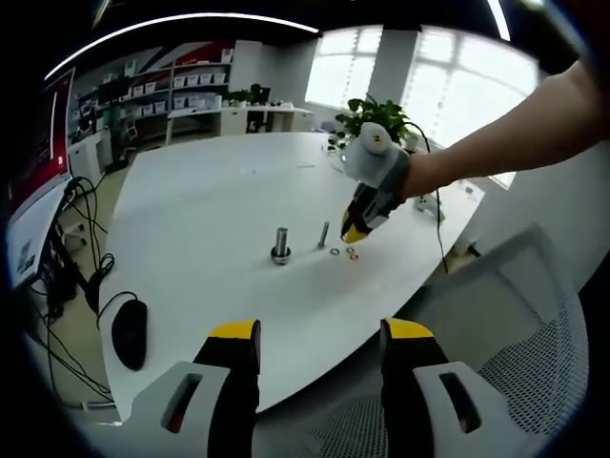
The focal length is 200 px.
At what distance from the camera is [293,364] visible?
220mm

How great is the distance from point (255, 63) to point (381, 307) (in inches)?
240.49

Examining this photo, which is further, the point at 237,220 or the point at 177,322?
the point at 237,220

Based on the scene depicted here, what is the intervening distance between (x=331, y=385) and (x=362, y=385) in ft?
0.15

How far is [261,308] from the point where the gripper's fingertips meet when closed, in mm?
187

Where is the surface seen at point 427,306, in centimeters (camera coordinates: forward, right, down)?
(33.3, 21.1, 14.5)

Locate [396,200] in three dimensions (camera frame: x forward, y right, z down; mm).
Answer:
(271, 111, -44)

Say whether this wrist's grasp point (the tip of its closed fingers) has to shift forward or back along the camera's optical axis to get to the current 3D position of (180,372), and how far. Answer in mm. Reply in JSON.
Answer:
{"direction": "back", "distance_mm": 76}

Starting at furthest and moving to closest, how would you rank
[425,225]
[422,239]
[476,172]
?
[425,225] > [422,239] > [476,172]

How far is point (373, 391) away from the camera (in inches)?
8.12

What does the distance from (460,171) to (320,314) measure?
11.52 inches

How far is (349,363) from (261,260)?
230mm

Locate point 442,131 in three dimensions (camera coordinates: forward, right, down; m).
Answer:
(1.959, 1.559, -1.269)

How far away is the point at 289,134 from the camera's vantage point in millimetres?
1206

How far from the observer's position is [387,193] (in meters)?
0.27

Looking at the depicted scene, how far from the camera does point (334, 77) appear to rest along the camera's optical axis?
9.993 ft

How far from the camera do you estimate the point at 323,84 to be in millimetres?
3289

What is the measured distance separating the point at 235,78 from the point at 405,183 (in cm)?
580.8

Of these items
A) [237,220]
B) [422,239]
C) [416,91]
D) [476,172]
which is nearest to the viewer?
[476,172]

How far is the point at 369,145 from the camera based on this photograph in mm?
207

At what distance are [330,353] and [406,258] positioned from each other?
0.29 metres

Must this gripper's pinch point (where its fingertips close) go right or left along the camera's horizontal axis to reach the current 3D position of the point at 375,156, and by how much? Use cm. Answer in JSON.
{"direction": "right", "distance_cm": 6.9}

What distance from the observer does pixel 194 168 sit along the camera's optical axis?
1.990 ft

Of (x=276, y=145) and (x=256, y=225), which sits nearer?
(x=256, y=225)

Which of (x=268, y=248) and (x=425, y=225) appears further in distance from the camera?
(x=425, y=225)

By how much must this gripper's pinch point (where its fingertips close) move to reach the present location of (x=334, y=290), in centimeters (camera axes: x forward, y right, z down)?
(20.7, 2.8, 4.9)

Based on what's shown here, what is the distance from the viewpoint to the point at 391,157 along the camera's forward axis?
0.22 m
